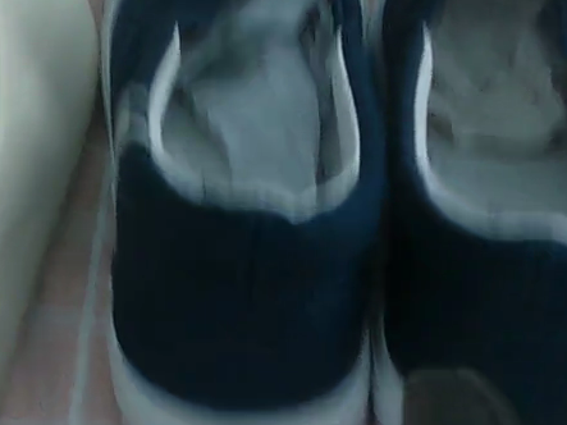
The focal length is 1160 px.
From the camera's point of view, is the spot at pixel 270,320 or the spot at pixel 392,8 farther away? Return JSON.

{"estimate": "spot at pixel 392,8"}

Which one is closer to the lens, the spot at pixel 538,379 or the spot at pixel 59,46, in this image? Return JSON.

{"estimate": "spot at pixel 538,379"}

Distance of the spot at pixel 227,397 from the lens in inches? Return JSON.

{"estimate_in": 10.9}

The spot at pixel 456,152 is how far from the camera in inches? Return JSON.

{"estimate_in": 14.1}

Based on this photo, what's the distance between the spot at pixel 270,320 and the spot at pixel 87,179 in inches? Return JSON.

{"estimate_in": 5.4}

How far into the scene is the spot at pixel 87,179, counting from the camera in inches? Return JSON.

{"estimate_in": 15.1}

